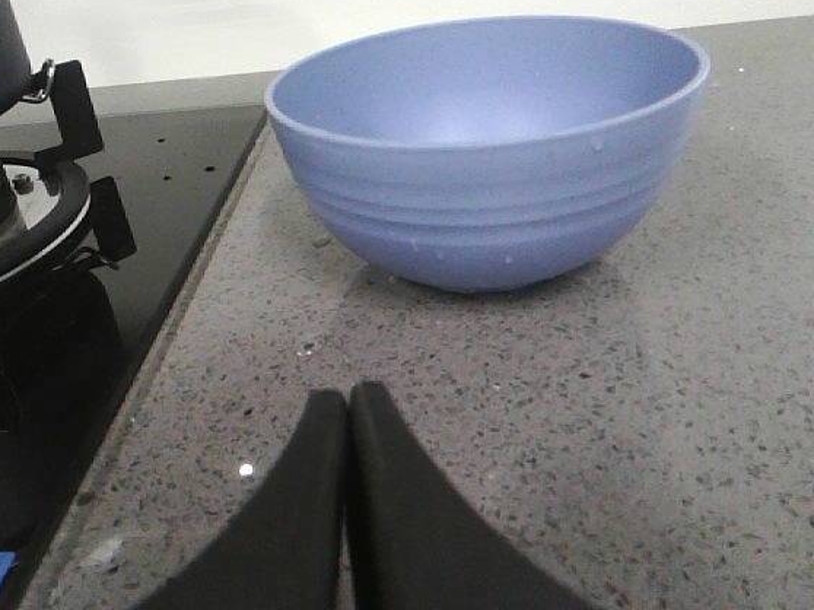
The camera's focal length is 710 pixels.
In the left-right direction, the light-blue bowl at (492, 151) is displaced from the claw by 3.7cm right.
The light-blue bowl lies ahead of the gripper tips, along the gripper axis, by 8.6cm.
